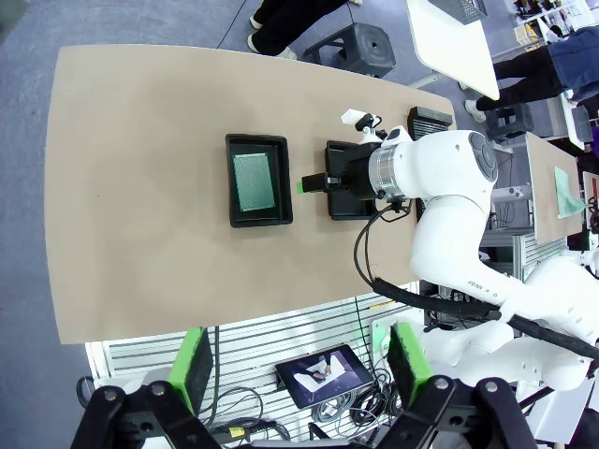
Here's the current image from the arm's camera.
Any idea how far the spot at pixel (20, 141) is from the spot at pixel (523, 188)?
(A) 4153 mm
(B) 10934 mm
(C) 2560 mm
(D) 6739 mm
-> C
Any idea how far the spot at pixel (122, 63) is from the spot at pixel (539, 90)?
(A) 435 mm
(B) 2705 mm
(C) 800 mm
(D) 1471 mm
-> B
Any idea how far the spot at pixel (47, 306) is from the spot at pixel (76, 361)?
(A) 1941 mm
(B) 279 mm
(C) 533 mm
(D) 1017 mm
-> B
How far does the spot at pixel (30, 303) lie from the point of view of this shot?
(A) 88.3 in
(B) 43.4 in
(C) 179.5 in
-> B
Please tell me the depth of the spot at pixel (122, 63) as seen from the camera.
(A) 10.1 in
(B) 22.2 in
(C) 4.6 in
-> B
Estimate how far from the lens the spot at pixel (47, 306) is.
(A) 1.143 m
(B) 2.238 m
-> A
